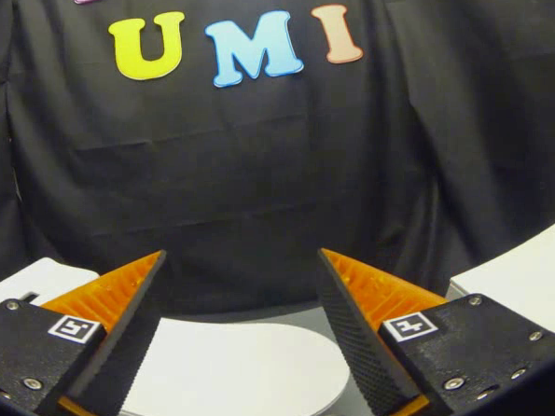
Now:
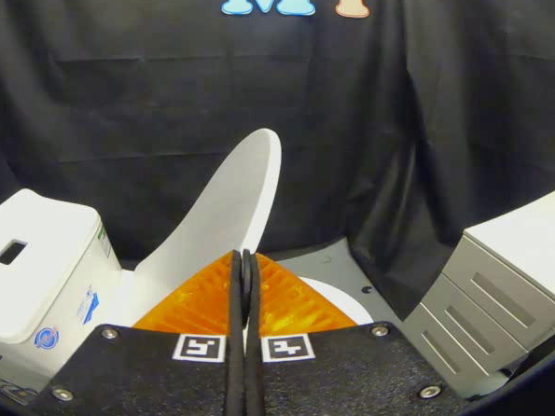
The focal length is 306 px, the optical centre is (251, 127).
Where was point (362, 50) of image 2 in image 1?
[364, 92]
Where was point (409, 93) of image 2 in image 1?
[420, 127]
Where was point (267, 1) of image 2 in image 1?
[255, 66]
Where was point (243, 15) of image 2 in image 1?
[235, 85]
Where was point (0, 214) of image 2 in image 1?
[21, 275]
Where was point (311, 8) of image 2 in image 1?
[299, 64]
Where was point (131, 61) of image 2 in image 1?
[140, 142]
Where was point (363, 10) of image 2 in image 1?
[355, 52]
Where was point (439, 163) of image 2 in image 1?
[463, 195]
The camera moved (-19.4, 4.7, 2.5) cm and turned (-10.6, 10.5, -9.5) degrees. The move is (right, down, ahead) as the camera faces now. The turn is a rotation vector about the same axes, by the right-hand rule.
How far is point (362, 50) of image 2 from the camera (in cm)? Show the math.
Same point in image 1: (364, 92)
Lens distortion: too large to triangulate
Depth by eye ≈ 123.1 cm
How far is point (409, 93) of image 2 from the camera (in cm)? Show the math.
Same point in image 1: (420, 127)
Lens distortion: too large to triangulate
Depth by eye ≈ 118.0 cm
